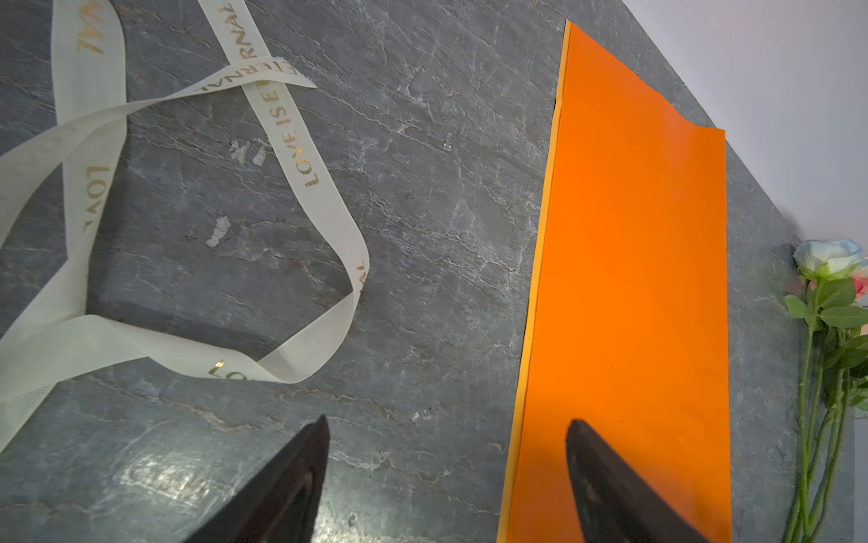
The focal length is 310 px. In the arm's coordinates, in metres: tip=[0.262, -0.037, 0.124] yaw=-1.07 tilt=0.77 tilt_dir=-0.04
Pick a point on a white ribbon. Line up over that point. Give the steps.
White ribbon: pixel (91, 63)
Spot straight below the gripper: (356, 383)
Gap right in the image ~ -0.141 m
Gap up in the image ~ 0.157 m
Image right, in the arm's axes = (cos(yaw), sin(yaw)) = (cos(-1.07), sin(-1.07)) = (0.480, -0.877)
Image up, in the arm's axes = (-sin(yaw), cos(yaw)) = (0.877, 0.480)
Move = gap right * image right + gap up * image up = -0.141 * (0.480, -0.877) + 0.157 * (0.877, 0.480) = (0.070, 0.199) m
New position = tip + move = (0.262, -0.037) + (0.070, 0.199) = (0.332, 0.162) m
Length of the move = sqrt(0.070**2 + 0.199**2) = 0.211 m
Lined up already (within 0.02 m)? 0.211 >= 0.02, so no
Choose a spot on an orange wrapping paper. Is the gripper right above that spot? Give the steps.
Orange wrapping paper: pixel (625, 360)
Spot straight below the gripper: (356, 383)
Gap right in the image ~ 0.260 m
Gap up in the image ~ 0.000 m
Image right, in the arm's axes = (cos(yaw), sin(yaw)) = (cos(-1.07), sin(-1.07)) = (0.480, -0.877)
Image up, in the arm's axes = (-sin(yaw), cos(yaw)) = (0.877, 0.480)
Move = gap right * image right + gap up * image up = 0.260 * (0.480, -0.877) + 0.000 * (0.877, 0.480) = (0.125, -0.228) m
New position = tip + move = (0.262, -0.037) + (0.125, -0.228) = (0.387, -0.265) m
Length of the move = sqrt(0.125**2 + (-0.228)**2) = 0.260 m
Lined up (within 0.02 m)? 0.260 >= 0.02, so no
